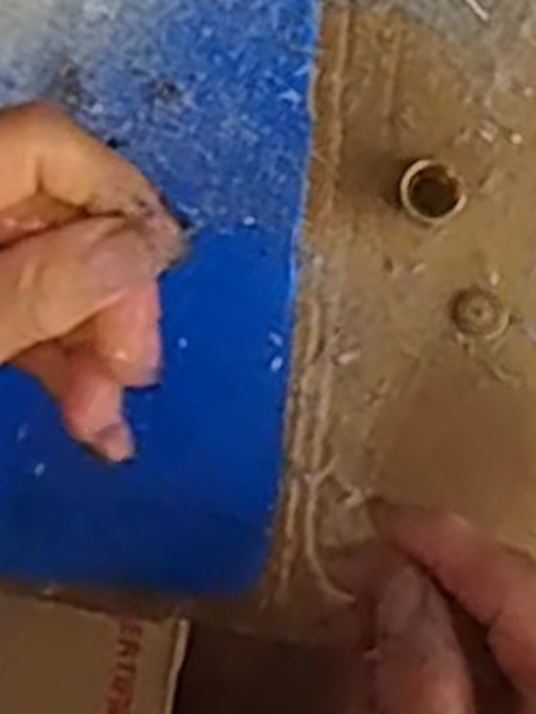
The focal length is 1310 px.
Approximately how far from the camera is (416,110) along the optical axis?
1.361 ft

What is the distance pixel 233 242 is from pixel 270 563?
99 millimetres

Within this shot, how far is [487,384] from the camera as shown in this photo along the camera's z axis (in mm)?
413

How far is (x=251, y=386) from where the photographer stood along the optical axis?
414mm

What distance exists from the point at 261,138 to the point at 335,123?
0.079 feet

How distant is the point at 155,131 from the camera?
1.368 feet

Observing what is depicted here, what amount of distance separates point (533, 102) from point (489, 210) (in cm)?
3.8

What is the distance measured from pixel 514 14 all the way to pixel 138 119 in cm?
12.6

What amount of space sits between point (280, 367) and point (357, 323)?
0.03 meters

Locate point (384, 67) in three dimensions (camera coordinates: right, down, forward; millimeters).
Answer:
(38, -93, 416)

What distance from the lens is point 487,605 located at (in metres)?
0.34

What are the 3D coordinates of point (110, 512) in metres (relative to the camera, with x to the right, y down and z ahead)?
(-0.049, 0.047, 0.416)

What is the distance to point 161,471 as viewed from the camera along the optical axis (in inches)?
16.41

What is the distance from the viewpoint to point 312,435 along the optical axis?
16.26 inches

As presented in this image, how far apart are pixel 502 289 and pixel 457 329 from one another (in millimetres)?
19

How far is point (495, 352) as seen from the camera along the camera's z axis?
0.41m

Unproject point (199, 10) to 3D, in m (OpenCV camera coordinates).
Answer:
(-0.022, -0.112, 0.417)

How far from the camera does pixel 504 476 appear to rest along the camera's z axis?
1.348 feet
